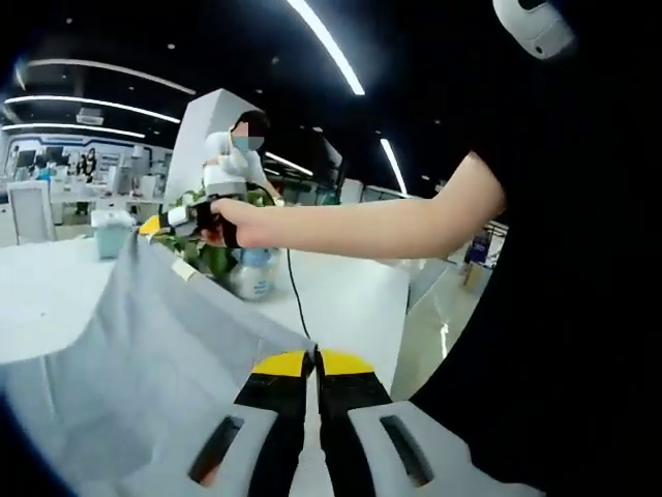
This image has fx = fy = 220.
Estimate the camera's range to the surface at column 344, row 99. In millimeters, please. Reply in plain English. Looks like 2659 mm.
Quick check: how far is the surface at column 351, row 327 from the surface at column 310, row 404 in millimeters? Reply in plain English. Roughly 299 mm.
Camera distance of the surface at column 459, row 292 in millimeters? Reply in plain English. Depth: 4466 mm.
